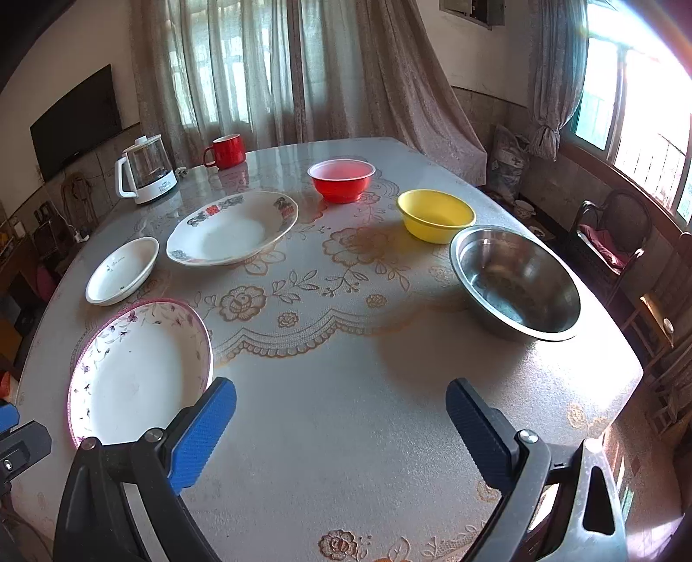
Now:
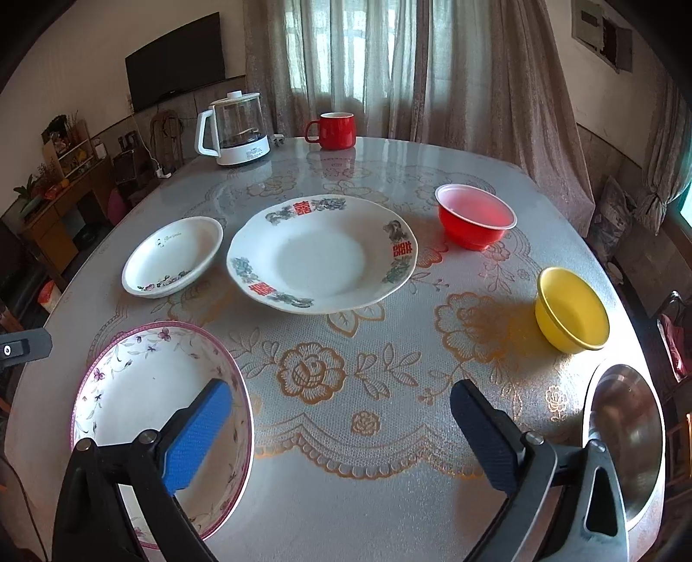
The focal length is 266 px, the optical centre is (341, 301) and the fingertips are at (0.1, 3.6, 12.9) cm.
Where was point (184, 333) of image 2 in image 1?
[147, 308]
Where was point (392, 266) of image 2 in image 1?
[282, 223]
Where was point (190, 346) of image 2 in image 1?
[153, 317]
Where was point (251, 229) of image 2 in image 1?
[179, 232]
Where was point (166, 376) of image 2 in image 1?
[139, 346]
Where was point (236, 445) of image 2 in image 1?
[200, 362]
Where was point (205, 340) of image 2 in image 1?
[163, 304]
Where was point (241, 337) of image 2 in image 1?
[189, 300]
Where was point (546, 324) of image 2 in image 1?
[414, 227]
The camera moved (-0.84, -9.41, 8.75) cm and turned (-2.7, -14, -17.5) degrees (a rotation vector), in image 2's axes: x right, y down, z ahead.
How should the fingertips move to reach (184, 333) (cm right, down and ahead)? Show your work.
Match in image 1: (147, 308)
Lens distortion: too large to triangulate
Depth: about 21.5 cm
Right of the camera: about -14.6 cm
Down from the camera: about 2.9 cm
From the fingertips = (right, down, depth) - fingertips = (-14.6, 2.9, 21.5) - (0.1, 3.6, 12.9) = (-14.7, -0.7, 8.6) cm
Between the fingers? no
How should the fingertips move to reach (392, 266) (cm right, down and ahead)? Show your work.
Match in image 1: (282, 223)
Lens distortion: too large to triangulate
Depth: about 25.7 cm
Right of the camera = (x - centre x) * depth / focal length = (392 - 341) * 25.7 / 266 = 4.9 cm
Down from the camera = (y - centre y) * depth / focal length = (266 - 301) * 25.7 / 266 = -3.4 cm
From the fingertips = (right, down, depth) - fingertips = (4.9, -3.4, 25.7) - (0.1, 3.6, 12.9) = (4.8, -7.0, 12.8) cm
Between the fingers? no
